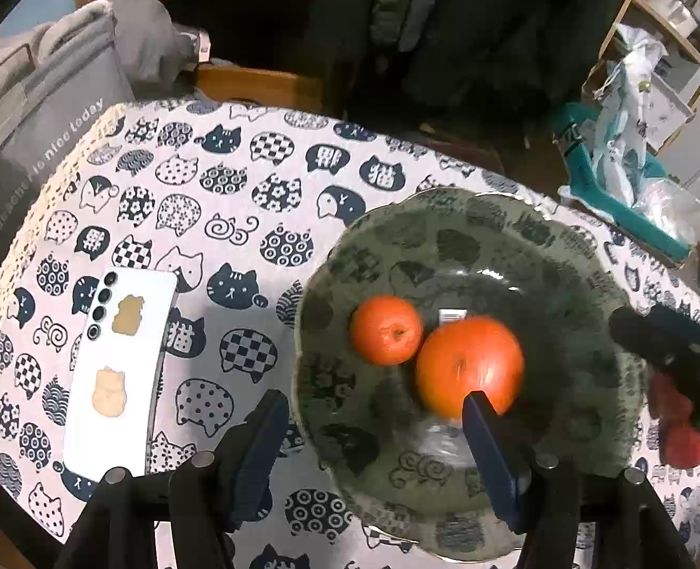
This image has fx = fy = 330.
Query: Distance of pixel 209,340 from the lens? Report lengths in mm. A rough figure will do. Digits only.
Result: 209
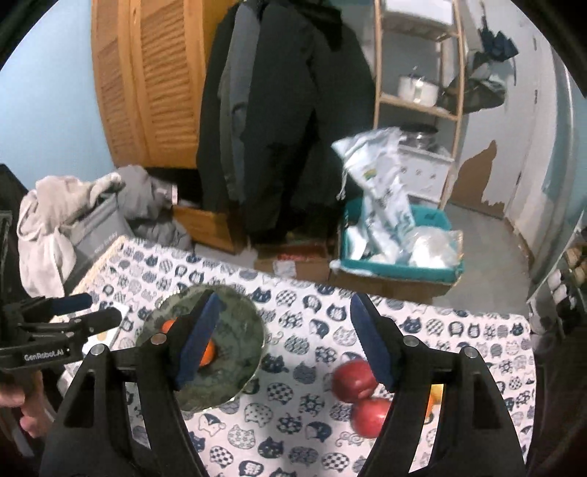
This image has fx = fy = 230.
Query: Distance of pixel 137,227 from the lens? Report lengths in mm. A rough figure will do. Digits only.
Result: 813
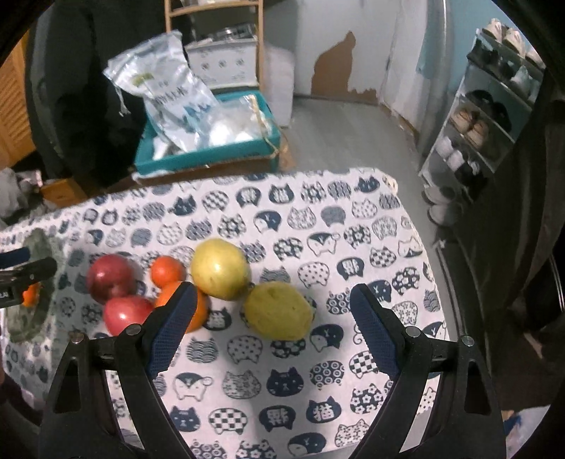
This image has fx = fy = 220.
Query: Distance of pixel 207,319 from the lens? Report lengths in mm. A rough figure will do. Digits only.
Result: 250
